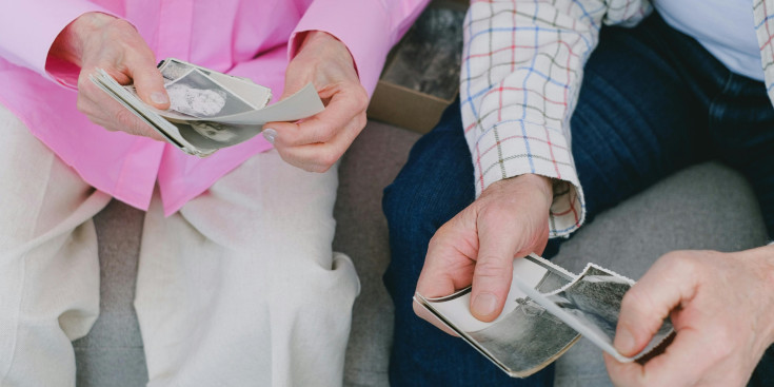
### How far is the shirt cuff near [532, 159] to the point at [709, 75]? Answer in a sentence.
Between the shirt cuff near [532, 159] and the point at [709, 75], the distance is 19.1 centimeters.

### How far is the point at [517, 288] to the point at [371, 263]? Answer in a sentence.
Between the point at [517, 288] and the point at [371, 263], the distance is 21.4 centimeters.

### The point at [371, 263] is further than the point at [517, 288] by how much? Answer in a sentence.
The point at [371, 263] is farther from the camera than the point at [517, 288] by 18.7 centimeters.

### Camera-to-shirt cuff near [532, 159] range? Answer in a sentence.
In camera coordinates, the shirt cuff near [532, 159] has a depth of 63.0 centimeters.

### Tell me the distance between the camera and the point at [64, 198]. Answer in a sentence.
The point at [64, 198] has a depth from the camera of 66.7 centimeters.

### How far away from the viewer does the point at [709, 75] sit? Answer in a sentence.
Measured from the camera, the point at [709, 75] is 70.4 centimeters away.

